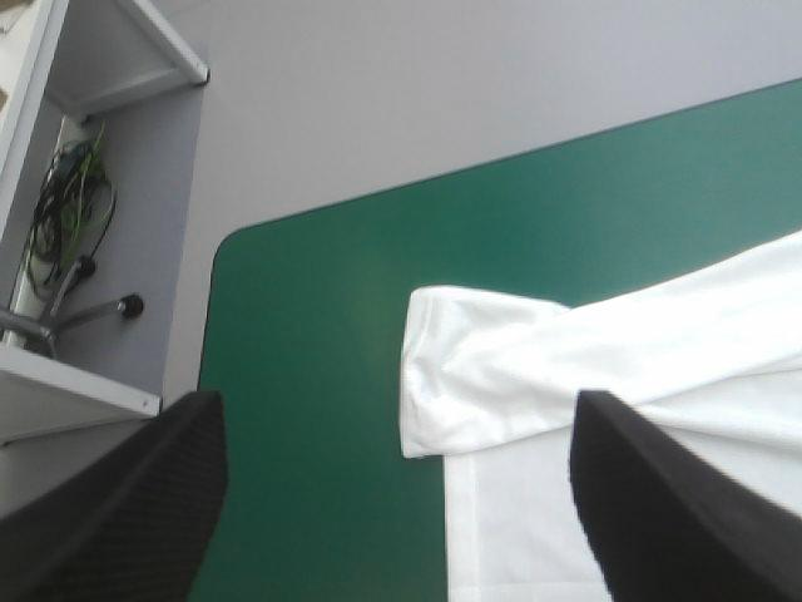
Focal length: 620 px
(1) Is the cloth at 699,348 less than 50 centimetres away from the gripper tips or not? Write 1 for yes and 0 for no.
Solution: 1
